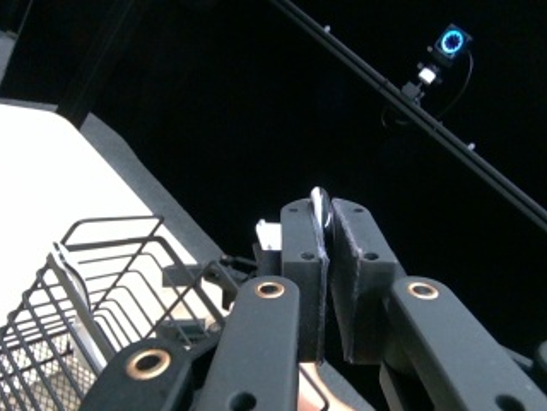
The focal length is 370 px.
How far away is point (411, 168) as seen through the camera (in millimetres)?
1121

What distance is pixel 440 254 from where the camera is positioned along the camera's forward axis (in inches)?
43.96

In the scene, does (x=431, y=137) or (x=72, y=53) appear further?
(x=72, y=53)

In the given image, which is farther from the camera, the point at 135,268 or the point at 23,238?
the point at 135,268

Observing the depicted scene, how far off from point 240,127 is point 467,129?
76.1 centimetres

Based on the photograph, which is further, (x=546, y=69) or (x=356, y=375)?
(x=356, y=375)

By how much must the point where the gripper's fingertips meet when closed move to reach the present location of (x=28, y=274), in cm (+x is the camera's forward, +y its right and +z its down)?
(21.2, -22.4, 5.2)

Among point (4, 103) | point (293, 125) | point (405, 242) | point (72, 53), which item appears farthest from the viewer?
point (4, 103)

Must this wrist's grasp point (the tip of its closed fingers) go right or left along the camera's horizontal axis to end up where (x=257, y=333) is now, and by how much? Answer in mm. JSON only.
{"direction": "left", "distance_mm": 17}

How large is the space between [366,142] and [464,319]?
1.168 meters

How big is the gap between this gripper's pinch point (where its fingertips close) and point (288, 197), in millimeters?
1215

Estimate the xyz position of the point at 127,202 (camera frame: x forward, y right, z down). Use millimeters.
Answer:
(494, -191, -3)

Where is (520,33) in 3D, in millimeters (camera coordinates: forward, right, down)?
(946, 652, -454)

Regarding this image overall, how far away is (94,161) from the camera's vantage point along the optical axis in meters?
0.520

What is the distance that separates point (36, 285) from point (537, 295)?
1208mm

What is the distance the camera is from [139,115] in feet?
5.177

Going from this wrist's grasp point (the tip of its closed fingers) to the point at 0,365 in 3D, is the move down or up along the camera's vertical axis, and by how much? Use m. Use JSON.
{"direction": "down", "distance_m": 0.094}

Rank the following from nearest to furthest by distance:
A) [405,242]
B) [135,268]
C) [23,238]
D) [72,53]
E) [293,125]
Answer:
[23,238]
[135,268]
[405,242]
[293,125]
[72,53]

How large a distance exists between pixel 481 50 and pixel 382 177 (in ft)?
1.448

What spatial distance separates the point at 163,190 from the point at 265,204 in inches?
19.21

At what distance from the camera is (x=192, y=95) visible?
57.05 inches

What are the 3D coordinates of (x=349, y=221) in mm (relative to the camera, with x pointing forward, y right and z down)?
(92, 19, 4)

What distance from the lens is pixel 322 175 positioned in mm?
1260

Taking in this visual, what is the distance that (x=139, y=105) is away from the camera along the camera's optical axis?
156.9cm

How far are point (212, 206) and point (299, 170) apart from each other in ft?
1.307

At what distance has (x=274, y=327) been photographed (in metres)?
0.060

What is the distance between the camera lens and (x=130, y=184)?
1476mm
